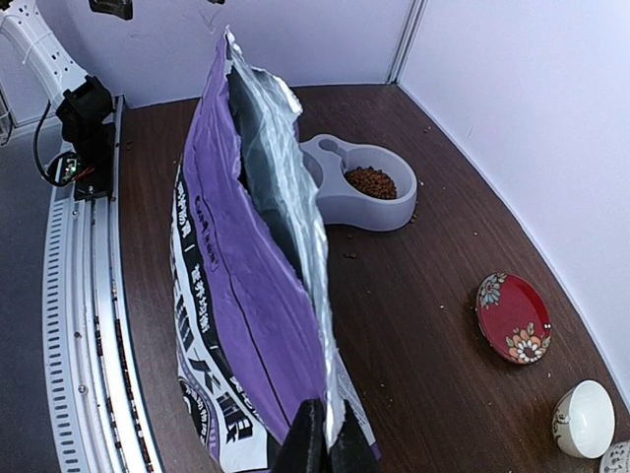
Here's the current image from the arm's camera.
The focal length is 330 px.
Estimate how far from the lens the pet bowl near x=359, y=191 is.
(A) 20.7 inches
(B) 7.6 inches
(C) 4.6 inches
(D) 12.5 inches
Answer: (A)
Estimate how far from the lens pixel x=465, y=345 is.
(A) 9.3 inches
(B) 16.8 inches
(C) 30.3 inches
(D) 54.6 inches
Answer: (B)
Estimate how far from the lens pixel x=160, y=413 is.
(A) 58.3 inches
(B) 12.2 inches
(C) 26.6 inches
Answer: (B)
